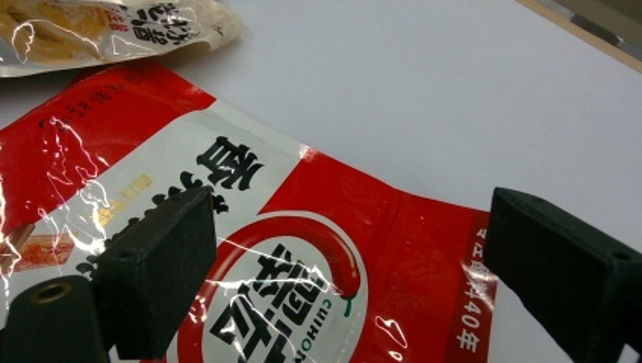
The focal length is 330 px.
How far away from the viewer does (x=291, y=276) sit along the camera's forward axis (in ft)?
0.432

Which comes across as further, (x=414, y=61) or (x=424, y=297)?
(x=414, y=61)

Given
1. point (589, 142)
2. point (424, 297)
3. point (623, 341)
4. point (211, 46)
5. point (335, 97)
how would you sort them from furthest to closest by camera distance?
point (589, 142) → point (335, 97) → point (211, 46) → point (424, 297) → point (623, 341)

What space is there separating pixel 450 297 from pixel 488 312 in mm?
14

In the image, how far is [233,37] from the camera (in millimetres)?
204

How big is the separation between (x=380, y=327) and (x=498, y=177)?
125mm

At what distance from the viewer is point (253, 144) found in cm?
16.6

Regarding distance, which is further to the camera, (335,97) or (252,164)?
(335,97)

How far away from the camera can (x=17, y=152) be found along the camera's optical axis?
0.394ft

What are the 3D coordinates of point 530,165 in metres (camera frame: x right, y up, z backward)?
(0.134, 0.011, -0.207)

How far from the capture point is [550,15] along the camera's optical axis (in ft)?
1.248

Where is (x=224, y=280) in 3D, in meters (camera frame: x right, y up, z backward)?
(-0.036, -0.038, -0.126)

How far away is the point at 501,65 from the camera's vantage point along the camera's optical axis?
0.873 feet

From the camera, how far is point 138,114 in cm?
14.8

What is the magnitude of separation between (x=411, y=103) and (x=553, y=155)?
10.1 centimetres

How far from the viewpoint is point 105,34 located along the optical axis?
164 mm

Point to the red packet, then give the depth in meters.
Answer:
(303,279), 0.132 meters

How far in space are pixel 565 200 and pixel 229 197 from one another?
194 mm
